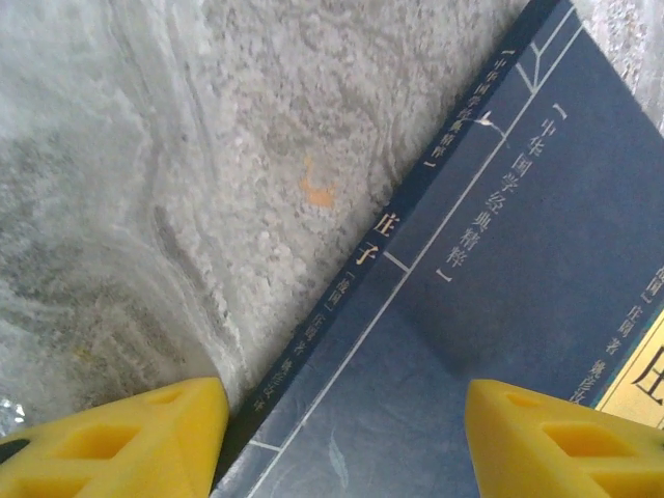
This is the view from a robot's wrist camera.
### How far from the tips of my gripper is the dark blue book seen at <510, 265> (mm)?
approx. 52 millimetres

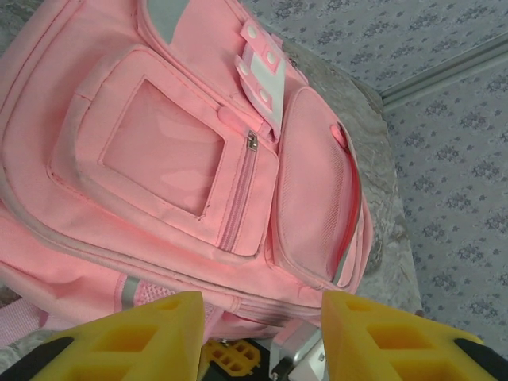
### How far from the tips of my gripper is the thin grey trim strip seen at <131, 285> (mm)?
approx. 149 millimetres

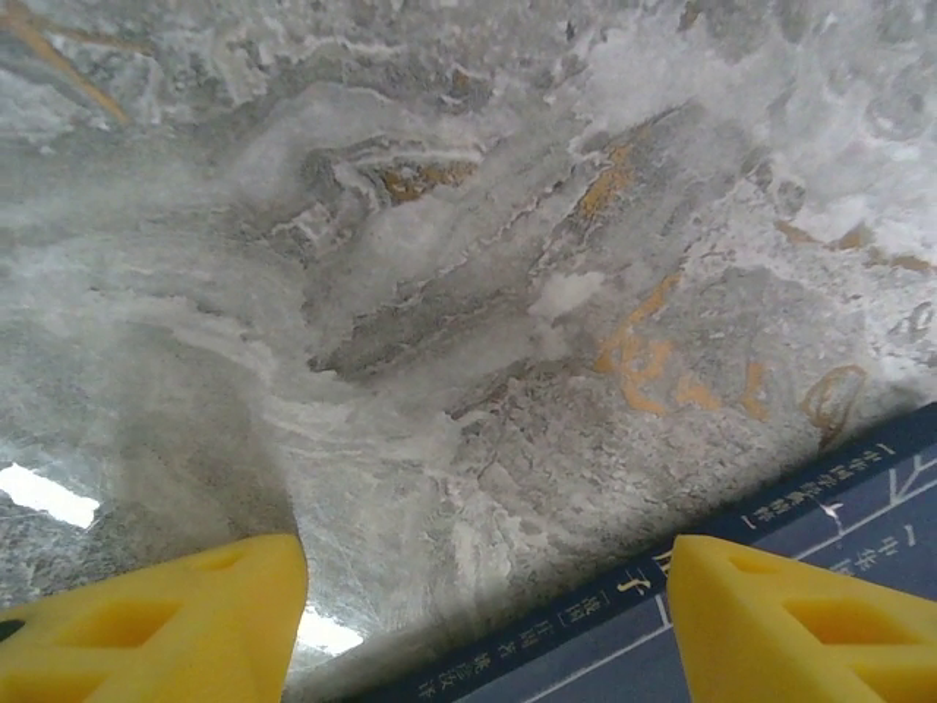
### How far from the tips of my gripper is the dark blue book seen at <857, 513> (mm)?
approx. 75 millimetres

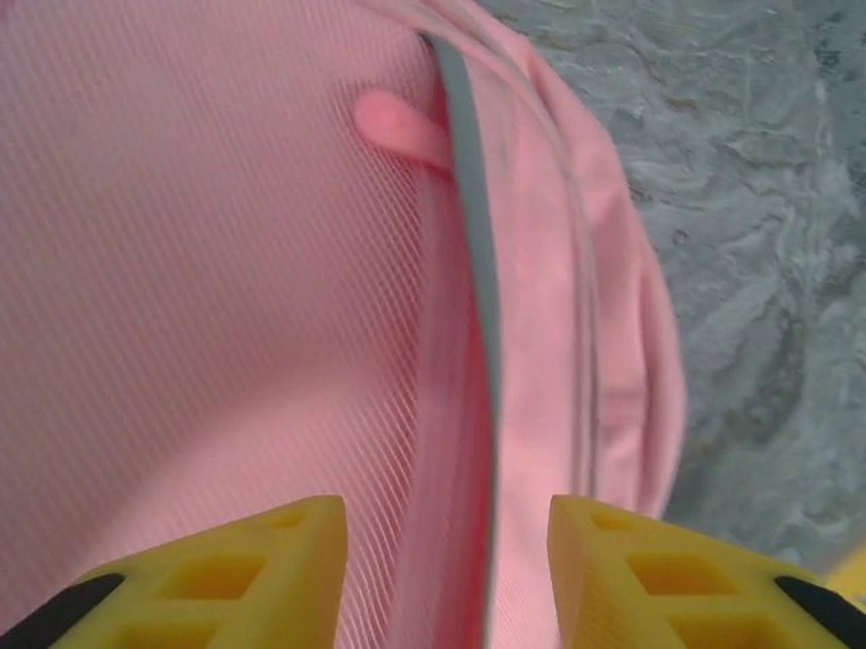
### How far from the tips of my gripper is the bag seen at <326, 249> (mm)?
approx. 63 millimetres

